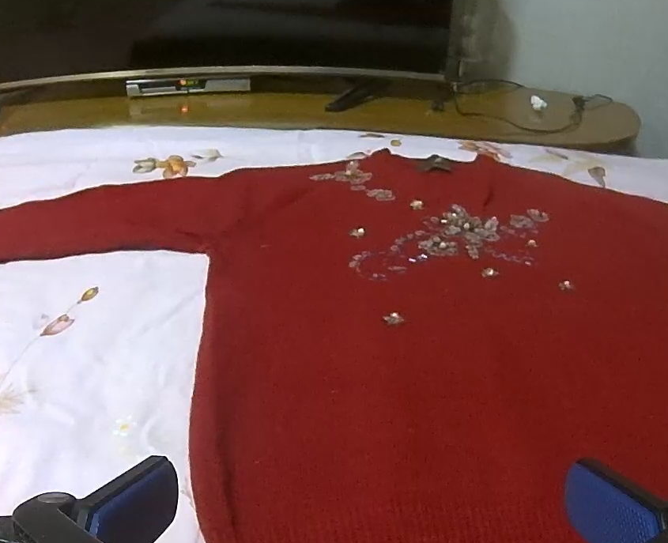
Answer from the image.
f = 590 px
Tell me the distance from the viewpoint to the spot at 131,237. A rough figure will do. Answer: It's roughly 52 centimeters from the lens.
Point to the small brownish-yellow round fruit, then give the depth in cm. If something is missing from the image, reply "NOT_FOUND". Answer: NOT_FOUND
